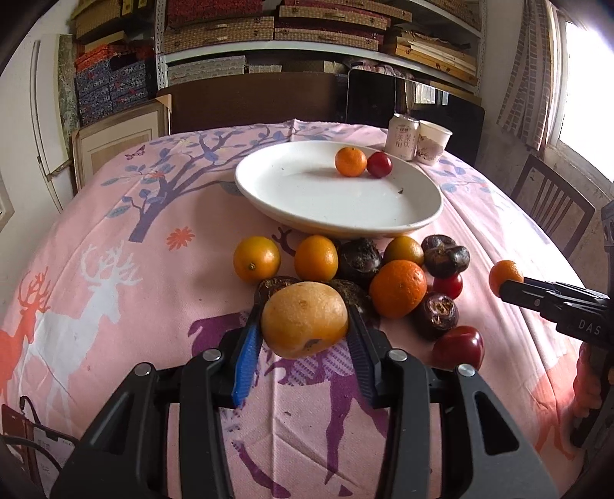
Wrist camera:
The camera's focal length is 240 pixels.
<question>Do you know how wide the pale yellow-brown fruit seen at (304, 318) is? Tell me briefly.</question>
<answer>It measures about 40 mm.</answer>
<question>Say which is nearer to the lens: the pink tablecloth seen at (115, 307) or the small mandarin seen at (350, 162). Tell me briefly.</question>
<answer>The pink tablecloth is the nearer one.</answer>
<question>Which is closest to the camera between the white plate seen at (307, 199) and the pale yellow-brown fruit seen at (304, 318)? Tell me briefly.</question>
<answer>That's the pale yellow-brown fruit.</answer>
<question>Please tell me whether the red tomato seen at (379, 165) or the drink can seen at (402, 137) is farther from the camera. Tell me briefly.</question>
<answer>the drink can</answer>
